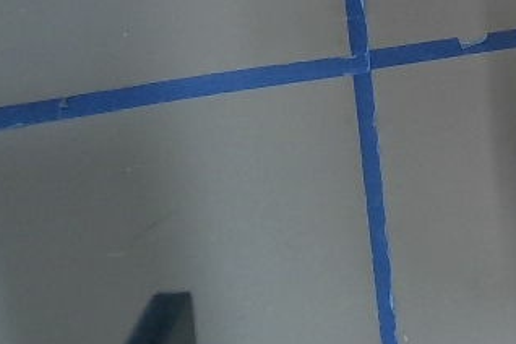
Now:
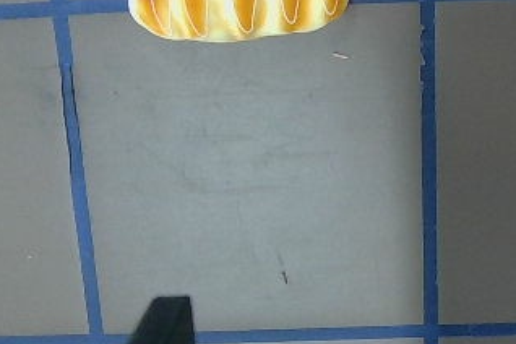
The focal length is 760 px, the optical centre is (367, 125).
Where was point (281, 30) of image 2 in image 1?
out of view
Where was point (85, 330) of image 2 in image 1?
out of view
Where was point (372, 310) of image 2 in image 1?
out of view
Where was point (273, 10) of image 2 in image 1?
out of view
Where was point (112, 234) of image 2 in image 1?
out of view
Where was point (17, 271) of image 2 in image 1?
out of view
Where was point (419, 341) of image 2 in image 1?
out of view
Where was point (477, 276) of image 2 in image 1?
out of view
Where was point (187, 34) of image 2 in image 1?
out of view
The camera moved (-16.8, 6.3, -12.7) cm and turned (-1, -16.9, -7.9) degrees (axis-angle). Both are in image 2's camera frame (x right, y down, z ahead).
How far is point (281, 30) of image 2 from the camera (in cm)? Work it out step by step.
In image 1: out of view, so can't triangulate
Depth ~ 47.0 cm
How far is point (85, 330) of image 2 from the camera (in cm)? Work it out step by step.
In image 1: out of view, so can't triangulate
Depth ~ 54.5 cm
